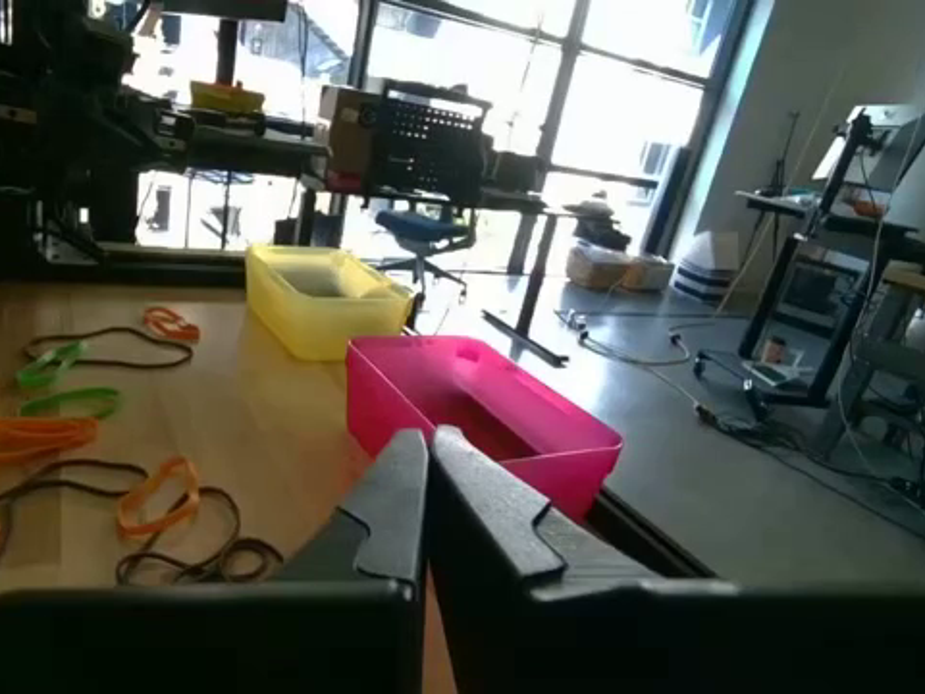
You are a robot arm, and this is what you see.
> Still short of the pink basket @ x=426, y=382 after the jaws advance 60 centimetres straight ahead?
no
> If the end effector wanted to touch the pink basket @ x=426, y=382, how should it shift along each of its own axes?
right: 3.4 centimetres, down: 15.7 centimetres, forward: 38.8 centimetres
